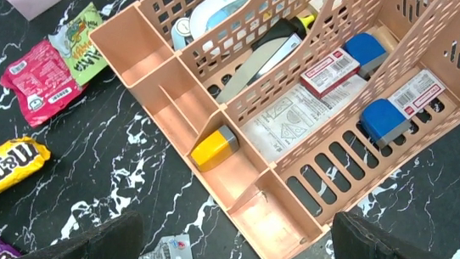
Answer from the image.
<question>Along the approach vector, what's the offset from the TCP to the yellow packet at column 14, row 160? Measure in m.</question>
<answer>0.198 m</answer>
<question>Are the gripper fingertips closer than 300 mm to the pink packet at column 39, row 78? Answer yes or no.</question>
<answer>no</answer>
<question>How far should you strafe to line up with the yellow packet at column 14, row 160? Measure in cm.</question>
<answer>left 28.3 cm</answer>
